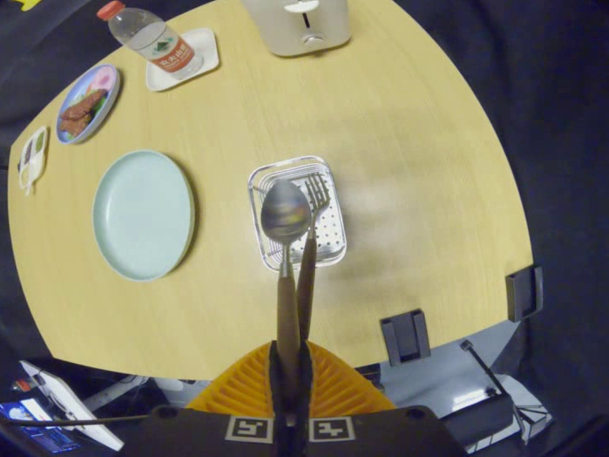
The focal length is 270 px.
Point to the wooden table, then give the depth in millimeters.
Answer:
(406, 138), 310 millimeters

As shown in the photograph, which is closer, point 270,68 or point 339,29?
point 339,29

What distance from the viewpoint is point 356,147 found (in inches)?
12.52

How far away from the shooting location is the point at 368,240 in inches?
12.56

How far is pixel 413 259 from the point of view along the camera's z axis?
313mm

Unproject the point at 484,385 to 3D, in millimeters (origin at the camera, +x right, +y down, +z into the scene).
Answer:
(1009, 997, 986)

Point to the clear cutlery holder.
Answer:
[328, 247]

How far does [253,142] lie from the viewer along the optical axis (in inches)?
13.11

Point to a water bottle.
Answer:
(150, 40)

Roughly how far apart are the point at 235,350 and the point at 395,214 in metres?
0.302

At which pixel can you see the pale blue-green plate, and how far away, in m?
[144,213], 0.351 m

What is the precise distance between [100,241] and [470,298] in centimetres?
55.6

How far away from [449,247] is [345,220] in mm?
139

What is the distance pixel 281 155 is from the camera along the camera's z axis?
0.329m

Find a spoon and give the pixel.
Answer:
[285, 213]

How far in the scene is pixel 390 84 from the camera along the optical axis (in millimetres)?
310

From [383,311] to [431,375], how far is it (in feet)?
3.725

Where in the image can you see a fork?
[317, 193]

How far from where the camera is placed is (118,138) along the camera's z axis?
360 millimetres

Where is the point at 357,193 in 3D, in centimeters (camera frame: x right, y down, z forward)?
(6.4, -4.7, 31.9)

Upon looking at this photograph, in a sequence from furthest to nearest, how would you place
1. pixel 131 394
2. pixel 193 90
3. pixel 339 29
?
pixel 131 394
pixel 193 90
pixel 339 29

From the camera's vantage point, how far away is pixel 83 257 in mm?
375

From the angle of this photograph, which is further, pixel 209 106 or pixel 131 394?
pixel 131 394
